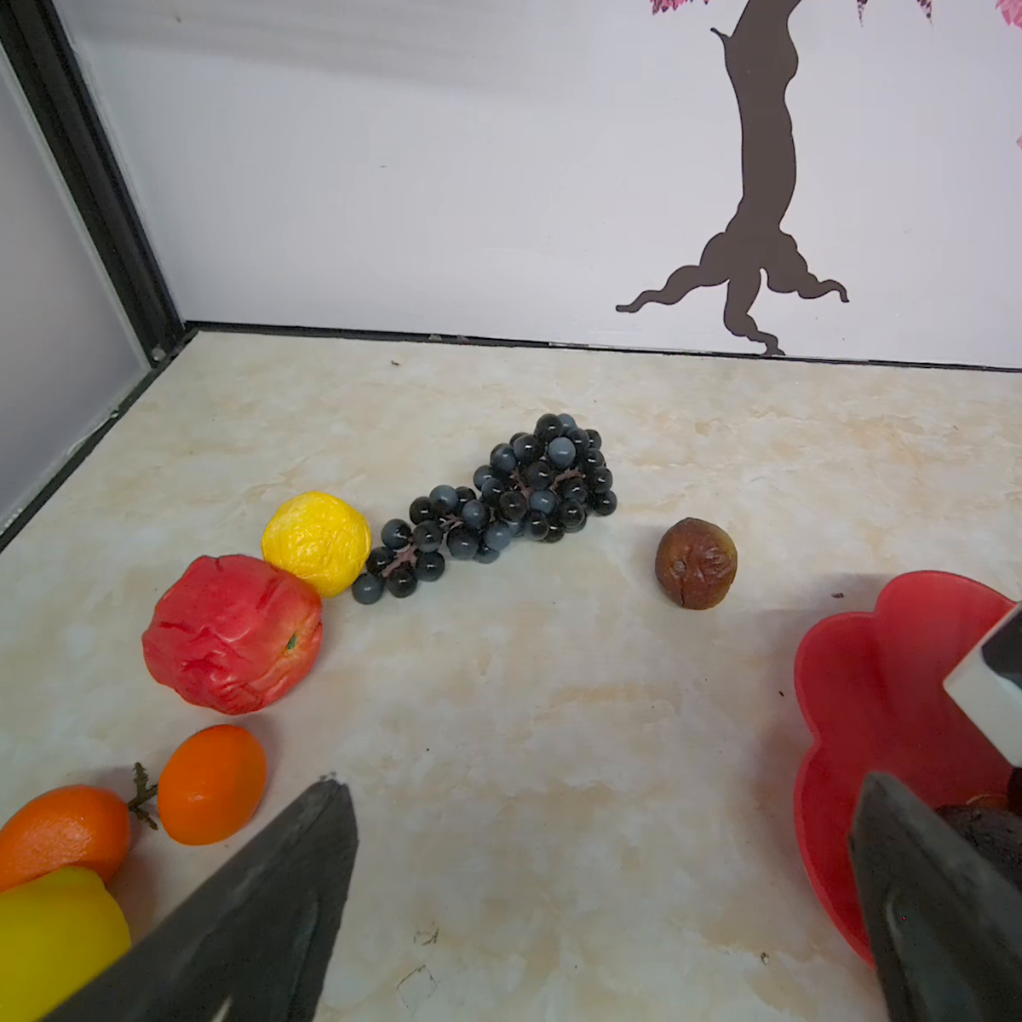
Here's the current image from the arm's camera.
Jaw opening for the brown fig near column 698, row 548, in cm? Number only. 4.7
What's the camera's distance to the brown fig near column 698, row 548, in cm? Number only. 34.0
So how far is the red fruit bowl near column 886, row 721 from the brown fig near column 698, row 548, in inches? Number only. 5.2
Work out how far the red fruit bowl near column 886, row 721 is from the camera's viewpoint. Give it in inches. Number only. 12.1
